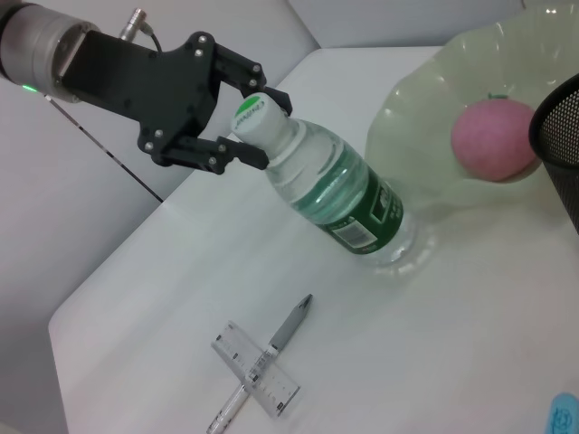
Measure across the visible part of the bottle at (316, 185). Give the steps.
Actual span ≈ 5.9 cm
Opposite edges: (295, 209), (351, 147)
Span in the image = √((351 − 295)² + (209 − 147)²) = 84 px
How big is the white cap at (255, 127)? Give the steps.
Actual span ≈ 3.3 cm
Opposite edges: (247, 143), (271, 99)
Span in the image = √((271 − 247)² + (143 − 99)²) = 50 px
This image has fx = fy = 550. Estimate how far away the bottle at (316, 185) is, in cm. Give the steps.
Distance = focal length × actual span ÷ span in the image = 550 × 5.9 ÷ 84 = 38.6 cm
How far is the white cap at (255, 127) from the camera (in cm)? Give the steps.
Distance = focal length × actual span ÷ span in the image = 550 × 3.3 ÷ 50 = 36.3 cm
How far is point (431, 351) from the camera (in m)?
0.37
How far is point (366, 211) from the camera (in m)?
0.39
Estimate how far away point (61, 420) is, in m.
0.89
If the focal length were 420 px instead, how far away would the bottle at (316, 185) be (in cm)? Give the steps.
Distance = focal length × actual span ÷ span in the image = 420 × 5.9 ÷ 84 = 29.5 cm
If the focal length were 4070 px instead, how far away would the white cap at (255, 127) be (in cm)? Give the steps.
Distance = focal length × actual span ÷ span in the image = 4070 × 3.3 ÷ 50 = 268.6 cm
